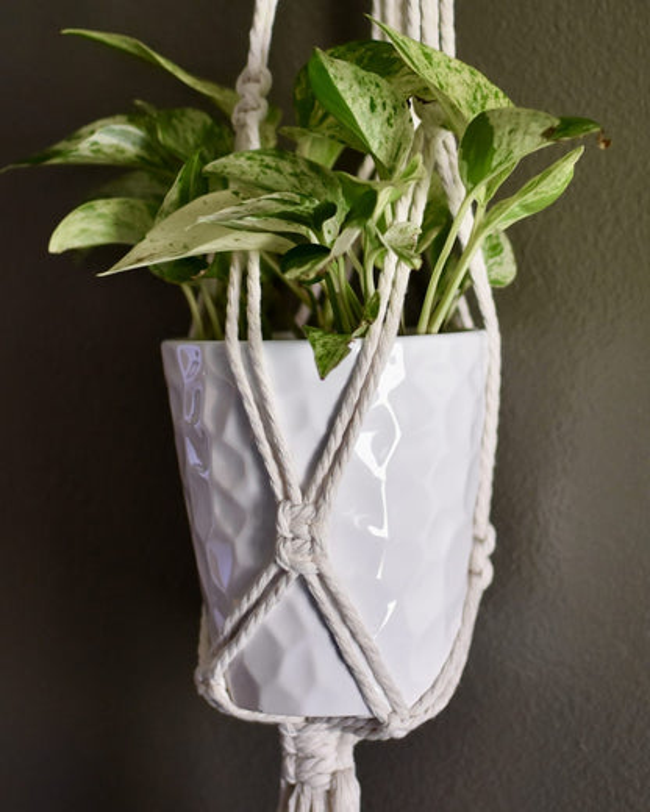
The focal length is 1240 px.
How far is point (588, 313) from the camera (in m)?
0.565
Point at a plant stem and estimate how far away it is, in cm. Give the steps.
Location: (439, 267)
Edges: (419, 333), (466, 195)
Span in the image = sqrt((466 - 419)^2 + (333 - 195)^2) = 146 px
Physical span: about 5.7 cm
Distance = focal length * physical span / span in the image = 1240 * 5.7 / 146 = 48.4 cm
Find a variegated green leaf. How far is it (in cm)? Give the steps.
Location: (197, 236)
Edges: (105, 274), (292, 242)
Span in the image = sqrt((292 - 105)^2 + (274 - 242)^2) = 190 px
Physical span: about 6.9 cm
Distance = focal length * physical span / span in the image = 1240 * 6.9 / 190 = 45.0 cm
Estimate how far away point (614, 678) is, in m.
0.579
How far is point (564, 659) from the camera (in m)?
0.585
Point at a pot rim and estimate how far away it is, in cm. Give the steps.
Location: (355, 341)
Edges: (161, 344), (483, 334)
Span in the image = sqrt((483 - 161)^2 + (344 - 334)^2) = 322 px
Physical span: about 12.5 cm
Distance = focal length * physical span / span in the image = 1240 * 12.5 / 322 = 48.1 cm
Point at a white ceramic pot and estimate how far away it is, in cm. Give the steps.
Location: (366, 522)
Edges: (328, 715), (353, 350)
Span in the image = sqrt((353 - 328)^2 + (715 - 350)^2) = 366 px
Physical span: about 14.1 cm
Distance = focal length * physical span / span in the image = 1240 * 14.1 / 366 = 47.8 cm
